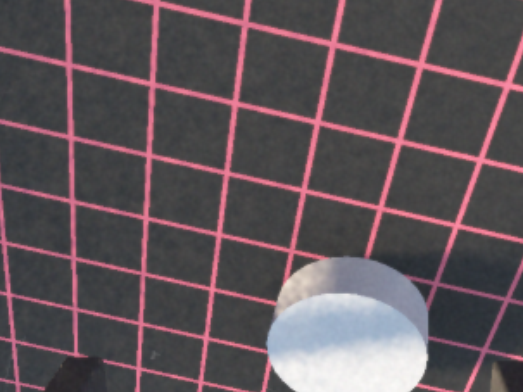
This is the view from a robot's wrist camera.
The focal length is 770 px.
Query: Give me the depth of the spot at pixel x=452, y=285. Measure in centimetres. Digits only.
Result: 15.3
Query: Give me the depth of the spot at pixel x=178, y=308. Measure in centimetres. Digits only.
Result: 17.1
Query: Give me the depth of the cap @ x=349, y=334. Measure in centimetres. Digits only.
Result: 15.0
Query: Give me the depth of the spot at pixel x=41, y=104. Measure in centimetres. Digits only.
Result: 14.9
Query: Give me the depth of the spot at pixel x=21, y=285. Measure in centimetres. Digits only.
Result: 17.7
